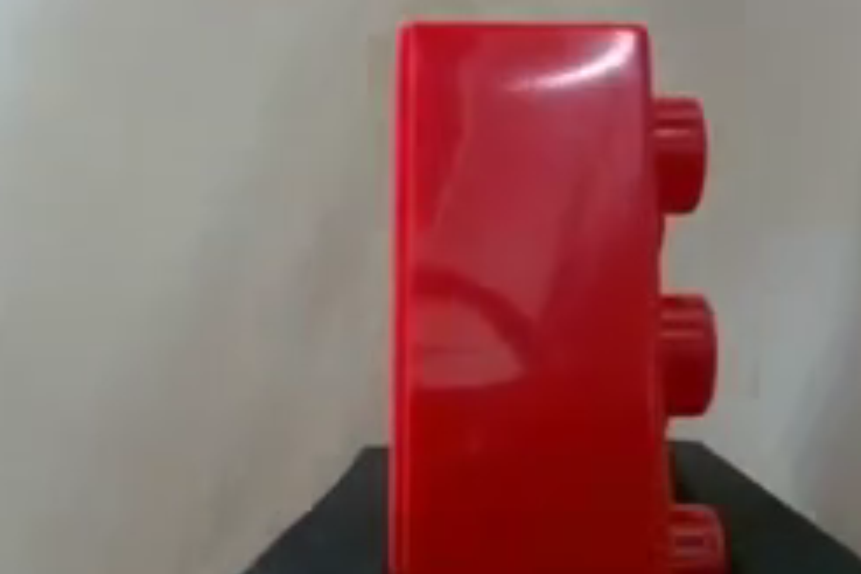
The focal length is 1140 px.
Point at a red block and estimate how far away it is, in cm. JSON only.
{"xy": [530, 428], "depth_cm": 8.2}
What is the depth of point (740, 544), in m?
0.084
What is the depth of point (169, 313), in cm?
16.5
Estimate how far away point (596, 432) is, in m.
0.081
